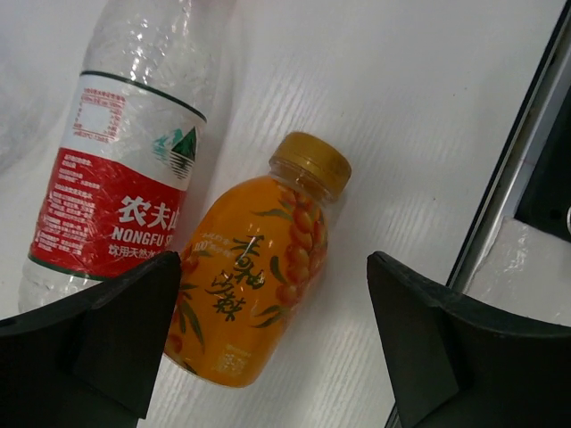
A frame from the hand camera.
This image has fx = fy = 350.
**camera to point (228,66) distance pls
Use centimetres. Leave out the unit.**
21.4

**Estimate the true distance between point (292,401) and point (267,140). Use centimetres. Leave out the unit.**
15.7

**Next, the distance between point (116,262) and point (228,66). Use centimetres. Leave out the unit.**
13.4

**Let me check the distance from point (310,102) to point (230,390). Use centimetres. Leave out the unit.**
18.0

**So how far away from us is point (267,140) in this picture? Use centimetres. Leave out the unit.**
21.1

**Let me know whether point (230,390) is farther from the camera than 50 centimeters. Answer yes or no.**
no

